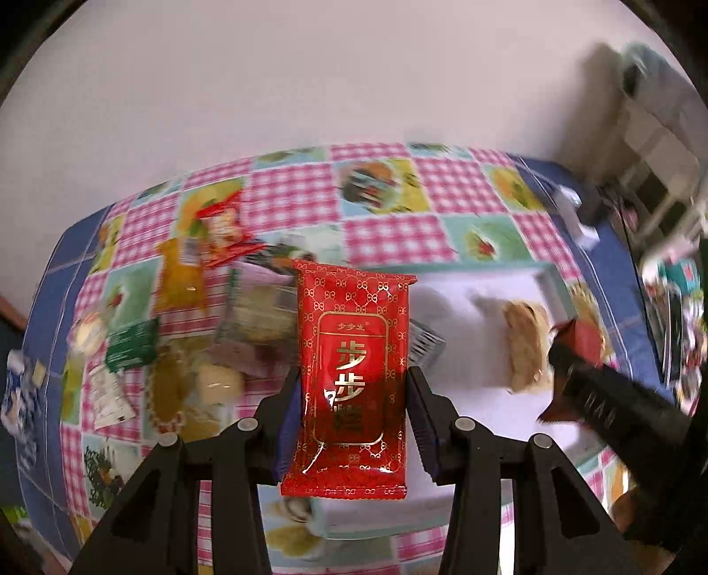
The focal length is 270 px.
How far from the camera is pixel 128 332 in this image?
0.23 m

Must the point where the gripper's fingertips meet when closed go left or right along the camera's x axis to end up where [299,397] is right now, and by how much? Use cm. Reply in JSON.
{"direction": "left", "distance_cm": 2.1}

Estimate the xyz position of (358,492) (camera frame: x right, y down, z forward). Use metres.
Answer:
(0.002, 0.085, 0.102)

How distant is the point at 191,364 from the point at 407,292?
0.755 ft

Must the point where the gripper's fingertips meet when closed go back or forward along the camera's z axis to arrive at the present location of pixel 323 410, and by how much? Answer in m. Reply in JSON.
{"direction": "back", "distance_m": 0.021}

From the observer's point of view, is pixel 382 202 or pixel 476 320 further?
pixel 382 202

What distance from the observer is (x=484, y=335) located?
0.820 ft

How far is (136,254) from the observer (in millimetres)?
308

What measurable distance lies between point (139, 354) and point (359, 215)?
300 millimetres

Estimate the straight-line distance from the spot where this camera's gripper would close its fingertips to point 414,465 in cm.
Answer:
13.0

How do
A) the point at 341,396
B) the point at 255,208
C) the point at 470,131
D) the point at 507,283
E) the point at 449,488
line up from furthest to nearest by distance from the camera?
the point at 470,131
the point at 255,208
the point at 507,283
the point at 449,488
the point at 341,396

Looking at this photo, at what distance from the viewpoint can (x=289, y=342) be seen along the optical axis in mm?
216

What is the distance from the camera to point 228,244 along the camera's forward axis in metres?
0.28

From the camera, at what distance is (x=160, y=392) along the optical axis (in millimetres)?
221

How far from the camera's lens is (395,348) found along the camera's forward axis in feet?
0.39

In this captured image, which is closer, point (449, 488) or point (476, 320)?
point (449, 488)

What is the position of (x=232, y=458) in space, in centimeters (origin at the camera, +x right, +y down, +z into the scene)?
(-3.3, 4.3, 6.1)

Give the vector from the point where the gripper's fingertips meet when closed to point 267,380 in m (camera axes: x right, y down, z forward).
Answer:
(-0.078, 0.036, 0.103)

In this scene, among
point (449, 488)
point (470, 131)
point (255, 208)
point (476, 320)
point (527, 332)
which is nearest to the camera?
point (449, 488)

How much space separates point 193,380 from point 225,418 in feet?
0.17

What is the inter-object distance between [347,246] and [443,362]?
0.536 feet

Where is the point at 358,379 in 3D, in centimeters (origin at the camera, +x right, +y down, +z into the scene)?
(0.2, 3.3, 11.4)

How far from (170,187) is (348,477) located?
0.49 metres

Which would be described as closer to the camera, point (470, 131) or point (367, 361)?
point (367, 361)

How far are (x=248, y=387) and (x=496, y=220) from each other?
0.37m

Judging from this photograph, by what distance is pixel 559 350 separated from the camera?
144 millimetres

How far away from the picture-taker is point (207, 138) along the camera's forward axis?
335 millimetres
